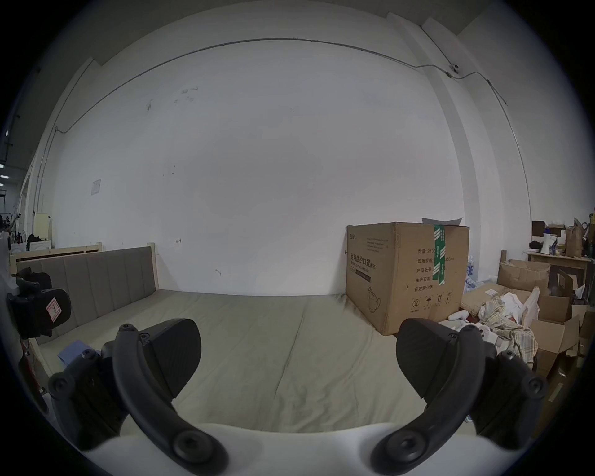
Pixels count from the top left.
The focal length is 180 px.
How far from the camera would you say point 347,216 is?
123.9 centimeters.
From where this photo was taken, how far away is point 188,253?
116.0 centimeters.
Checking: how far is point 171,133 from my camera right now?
110.6 centimeters.
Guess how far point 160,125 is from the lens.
108.9 centimeters.
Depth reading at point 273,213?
120.1 centimeters.
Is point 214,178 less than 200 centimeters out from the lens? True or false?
True.
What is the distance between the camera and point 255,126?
116.9 centimeters.
